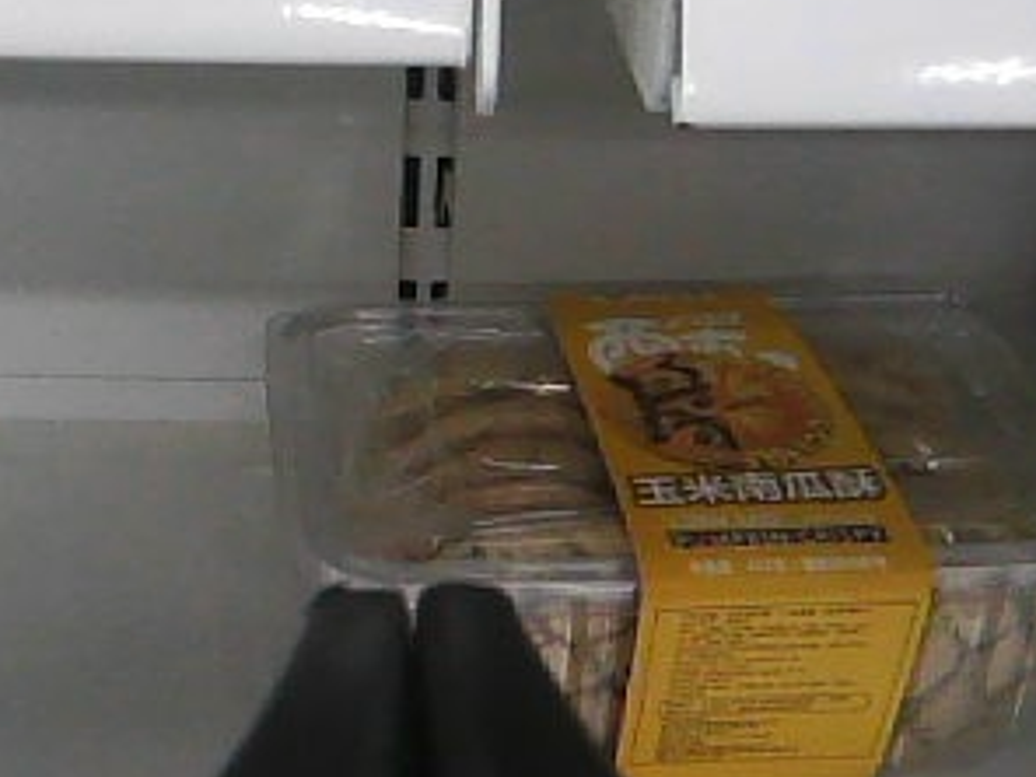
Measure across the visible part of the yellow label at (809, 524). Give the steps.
Real size ≈ 7.0 cm
Endpoints: (637, 551), (904, 510)
Apparent size = √((904 - 637)² + (551 - 510)²) = 270 px
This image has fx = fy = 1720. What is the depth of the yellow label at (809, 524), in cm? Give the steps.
Distance = focal length · real size / apparent size = 1720 · 7.0 / 270 = 44.6 cm
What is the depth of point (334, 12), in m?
0.211
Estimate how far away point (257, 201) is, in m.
0.613
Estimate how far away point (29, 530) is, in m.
0.584
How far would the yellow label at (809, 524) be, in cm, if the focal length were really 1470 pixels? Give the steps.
Distance = focal length · real size / apparent size = 1470 · 7.0 / 270 = 38.1 cm
